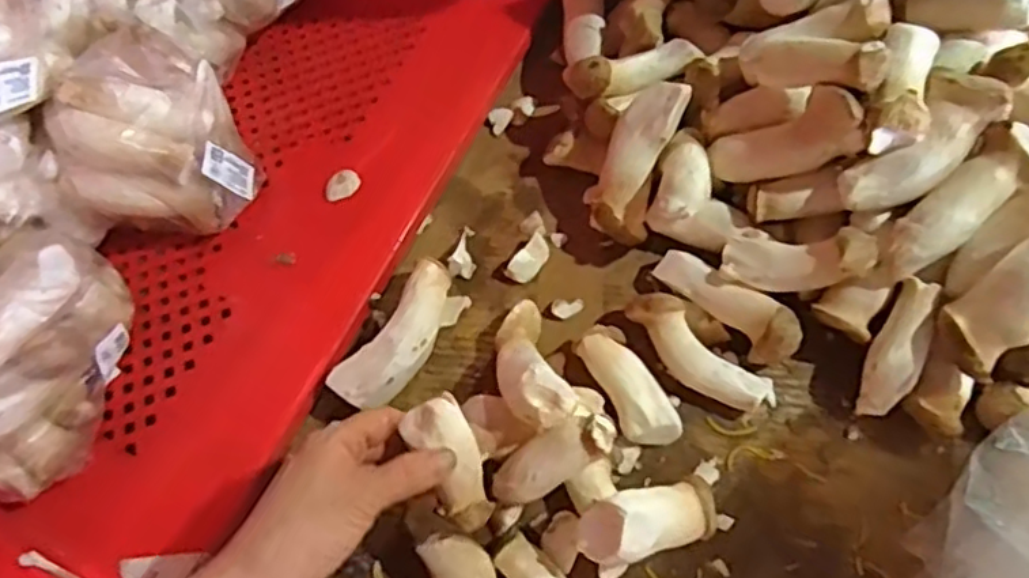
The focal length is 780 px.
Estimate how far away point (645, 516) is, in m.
0.435
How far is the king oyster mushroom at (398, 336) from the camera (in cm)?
54.0
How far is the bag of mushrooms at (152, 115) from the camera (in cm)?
58.5
